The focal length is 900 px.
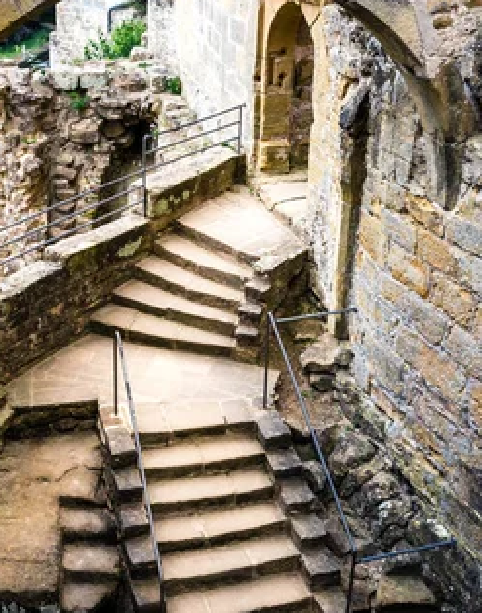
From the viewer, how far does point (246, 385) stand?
7069 millimetres

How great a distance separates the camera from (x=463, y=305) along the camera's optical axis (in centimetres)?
515

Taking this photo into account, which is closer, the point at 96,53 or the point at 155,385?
the point at 155,385

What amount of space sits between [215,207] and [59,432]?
326 cm

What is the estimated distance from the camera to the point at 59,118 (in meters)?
11.3

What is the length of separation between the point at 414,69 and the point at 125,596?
3.54m

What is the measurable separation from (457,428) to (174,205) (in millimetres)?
4093

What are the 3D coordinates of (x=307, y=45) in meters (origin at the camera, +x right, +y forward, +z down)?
(0.68, 9.46, -2.71)

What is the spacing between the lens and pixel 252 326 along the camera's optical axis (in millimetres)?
7468

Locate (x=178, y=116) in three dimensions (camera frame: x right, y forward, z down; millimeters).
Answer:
(-800, 11430, -2426)

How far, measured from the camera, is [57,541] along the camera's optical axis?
5.60 m

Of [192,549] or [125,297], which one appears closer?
[192,549]

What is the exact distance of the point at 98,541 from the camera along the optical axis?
228 inches

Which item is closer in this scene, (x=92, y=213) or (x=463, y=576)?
(x=463, y=576)

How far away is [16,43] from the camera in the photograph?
19461mm

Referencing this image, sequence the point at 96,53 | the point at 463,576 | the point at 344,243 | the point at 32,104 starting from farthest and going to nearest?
the point at 96,53 > the point at 32,104 > the point at 344,243 > the point at 463,576

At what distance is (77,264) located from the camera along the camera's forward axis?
741 cm

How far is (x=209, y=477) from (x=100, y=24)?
42.0 ft

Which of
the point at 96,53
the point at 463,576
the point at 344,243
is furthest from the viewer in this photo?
the point at 96,53

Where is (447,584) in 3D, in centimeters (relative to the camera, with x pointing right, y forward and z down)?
(122, 555, 166)

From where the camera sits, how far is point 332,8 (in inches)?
265

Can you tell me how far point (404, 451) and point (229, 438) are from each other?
1234 mm

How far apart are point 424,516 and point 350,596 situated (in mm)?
712
